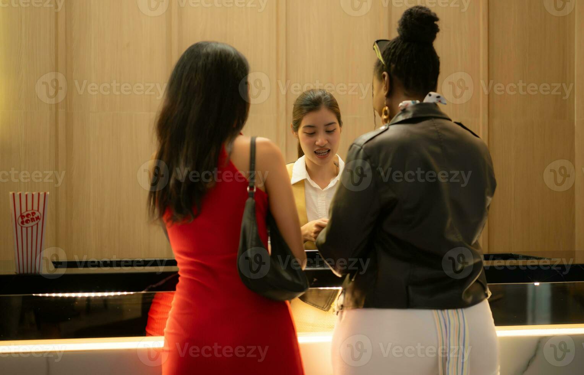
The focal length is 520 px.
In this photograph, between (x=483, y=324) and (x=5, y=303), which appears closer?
(x=483, y=324)

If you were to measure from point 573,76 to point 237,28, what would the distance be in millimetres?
2939

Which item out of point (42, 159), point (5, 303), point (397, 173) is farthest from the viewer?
point (42, 159)

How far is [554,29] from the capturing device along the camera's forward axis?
4539 millimetres

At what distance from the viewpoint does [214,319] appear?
1232mm

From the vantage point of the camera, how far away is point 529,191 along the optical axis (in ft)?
14.9

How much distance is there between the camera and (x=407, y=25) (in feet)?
4.42

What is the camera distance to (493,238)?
4496mm

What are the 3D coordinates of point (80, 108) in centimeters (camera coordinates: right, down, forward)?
(-161, -60, 395)

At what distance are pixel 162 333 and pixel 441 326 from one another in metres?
0.83

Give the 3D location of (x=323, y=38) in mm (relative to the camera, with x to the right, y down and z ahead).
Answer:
(252, -1204, 4199)

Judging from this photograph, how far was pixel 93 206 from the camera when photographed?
3977 millimetres

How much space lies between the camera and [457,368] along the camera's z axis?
4.07 feet

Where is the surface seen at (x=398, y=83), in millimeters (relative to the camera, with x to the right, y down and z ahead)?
(281, -275, 1370)

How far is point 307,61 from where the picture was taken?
4199mm

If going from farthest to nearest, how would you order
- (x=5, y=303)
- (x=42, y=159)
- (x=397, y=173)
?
(x=42, y=159) → (x=5, y=303) → (x=397, y=173)

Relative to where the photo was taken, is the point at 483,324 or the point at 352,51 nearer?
the point at 483,324

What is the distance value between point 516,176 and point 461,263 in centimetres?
361

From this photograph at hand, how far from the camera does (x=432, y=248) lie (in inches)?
48.8

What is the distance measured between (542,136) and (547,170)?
0.30m

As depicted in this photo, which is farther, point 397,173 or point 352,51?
point 352,51

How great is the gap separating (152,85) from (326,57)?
4.59ft

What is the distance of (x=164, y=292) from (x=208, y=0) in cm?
308
